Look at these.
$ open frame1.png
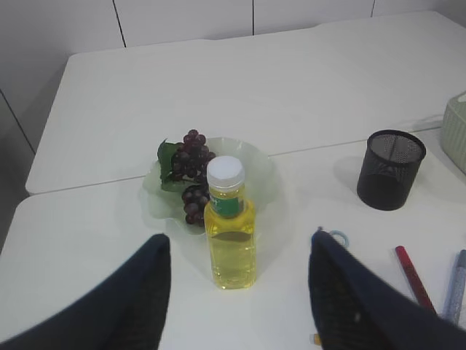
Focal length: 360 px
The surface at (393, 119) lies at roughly 759 mm from the camera.
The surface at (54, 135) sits 774 mm from the camera.
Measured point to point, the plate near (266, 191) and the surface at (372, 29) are 784 mm apart.
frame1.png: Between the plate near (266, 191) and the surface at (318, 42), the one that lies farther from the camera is the surface at (318, 42).
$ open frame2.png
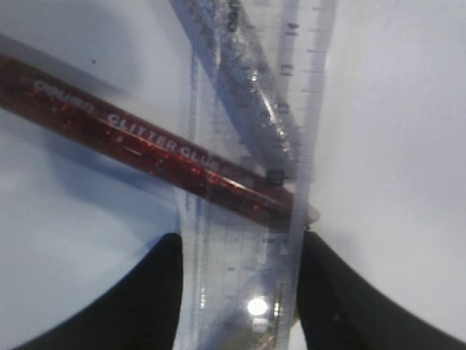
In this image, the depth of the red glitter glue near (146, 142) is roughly 101 mm.
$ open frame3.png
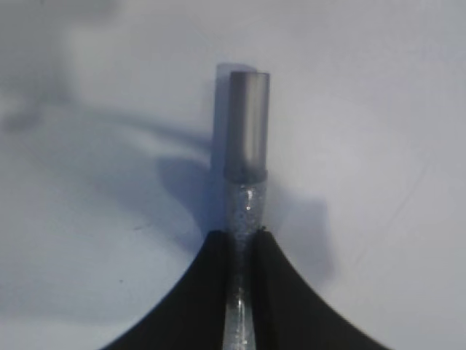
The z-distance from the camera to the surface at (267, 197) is 118 mm.
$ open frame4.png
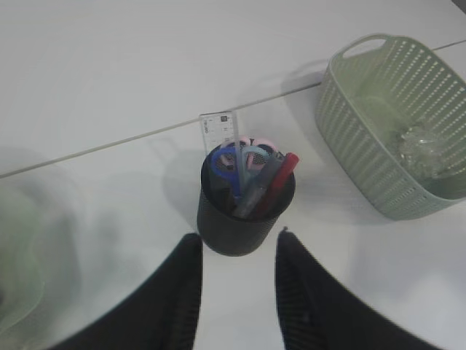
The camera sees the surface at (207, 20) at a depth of 550 mm.
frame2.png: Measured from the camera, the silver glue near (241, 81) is 98 mm away.
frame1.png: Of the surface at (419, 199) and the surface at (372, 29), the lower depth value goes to the surface at (419, 199).
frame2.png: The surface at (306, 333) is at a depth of 106 mm.
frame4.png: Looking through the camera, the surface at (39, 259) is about 346 mm away.
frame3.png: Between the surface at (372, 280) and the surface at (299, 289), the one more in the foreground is the surface at (299, 289).
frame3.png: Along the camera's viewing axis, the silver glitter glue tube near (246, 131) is 111 mm out.
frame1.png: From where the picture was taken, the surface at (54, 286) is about 510 mm away.
